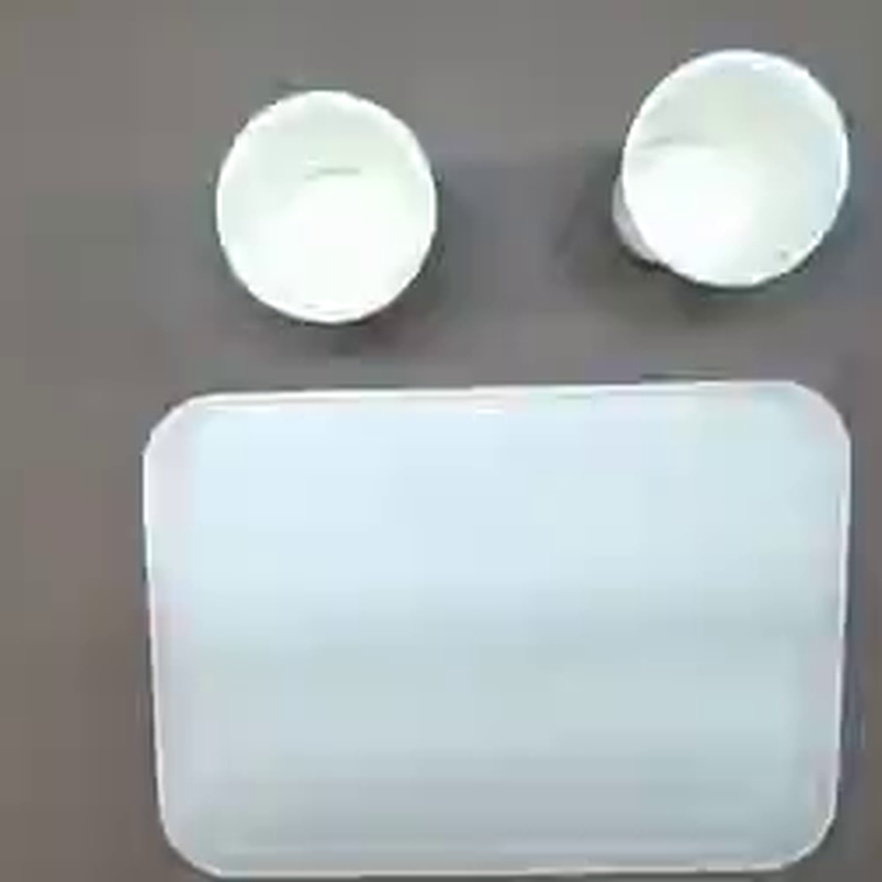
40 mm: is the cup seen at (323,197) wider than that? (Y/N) Y
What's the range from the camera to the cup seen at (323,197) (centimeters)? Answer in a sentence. The cup seen at (323,197) has a depth from the camera of 51.4 cm.
